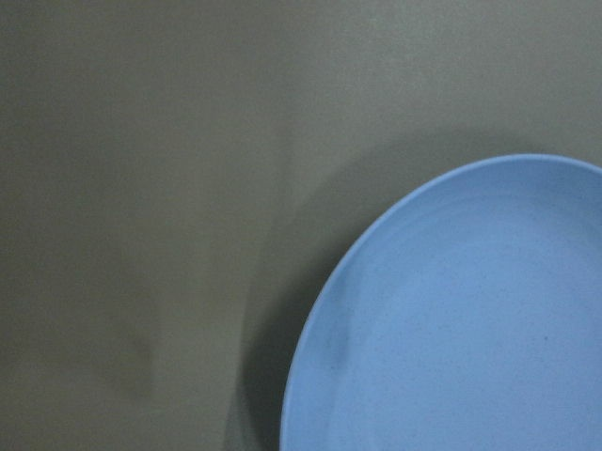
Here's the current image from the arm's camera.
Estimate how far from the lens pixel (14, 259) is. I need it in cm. 16.3 cm.
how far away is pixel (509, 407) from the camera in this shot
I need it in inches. 8.2 in.
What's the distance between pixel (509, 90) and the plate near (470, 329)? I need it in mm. 115 mm.
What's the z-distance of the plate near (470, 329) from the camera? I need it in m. 0.203 m.
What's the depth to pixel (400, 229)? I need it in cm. 18.6 cm.
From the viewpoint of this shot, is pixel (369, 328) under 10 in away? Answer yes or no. Yes.
